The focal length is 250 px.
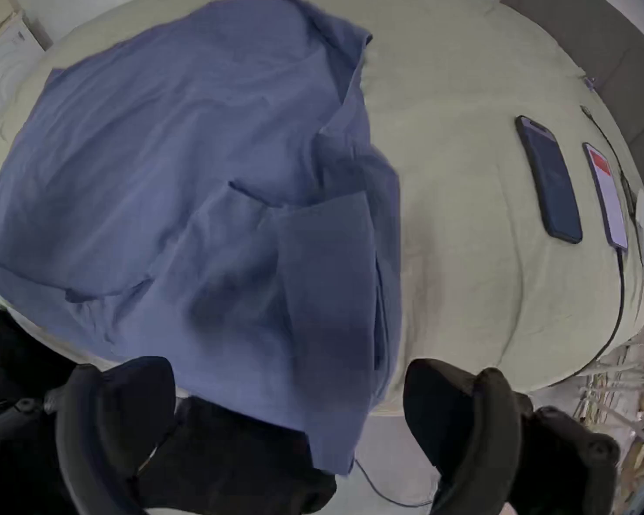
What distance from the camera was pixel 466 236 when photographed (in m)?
0.166

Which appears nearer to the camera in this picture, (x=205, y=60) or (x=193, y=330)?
(x=193, y=330)

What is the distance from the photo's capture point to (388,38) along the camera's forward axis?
0.228 meters

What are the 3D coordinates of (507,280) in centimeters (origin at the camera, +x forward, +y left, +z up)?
(16.0, -14.5, -1.9)

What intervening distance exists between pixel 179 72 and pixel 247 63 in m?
0.079

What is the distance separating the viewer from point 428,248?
0.162 meters

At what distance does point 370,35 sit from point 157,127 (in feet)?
0.747

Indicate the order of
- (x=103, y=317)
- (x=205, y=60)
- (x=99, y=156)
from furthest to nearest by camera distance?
(x=205, y=60) → (x=99, y=156) → (x=103, y=317)

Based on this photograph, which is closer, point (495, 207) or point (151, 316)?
point (151, 316)

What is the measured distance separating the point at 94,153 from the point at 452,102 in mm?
366

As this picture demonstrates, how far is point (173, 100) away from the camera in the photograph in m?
0.172

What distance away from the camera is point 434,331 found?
15.0 centimetres

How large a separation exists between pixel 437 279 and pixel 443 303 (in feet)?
0.055

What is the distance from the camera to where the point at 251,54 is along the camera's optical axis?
183 mm

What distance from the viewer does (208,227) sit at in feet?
0.495

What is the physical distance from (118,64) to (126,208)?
0.866 ft

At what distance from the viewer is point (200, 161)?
0.532ft

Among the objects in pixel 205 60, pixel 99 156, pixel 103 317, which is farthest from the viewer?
pixel 205 60

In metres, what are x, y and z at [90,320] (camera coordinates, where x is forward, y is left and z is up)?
(0.132, 0.179, -0.053)

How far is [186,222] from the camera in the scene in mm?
157

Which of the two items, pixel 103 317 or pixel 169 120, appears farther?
pixel 169 120

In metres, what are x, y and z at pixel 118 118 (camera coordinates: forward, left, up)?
(0.166, 0.204, 0.142)

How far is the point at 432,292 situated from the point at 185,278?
16.3cm
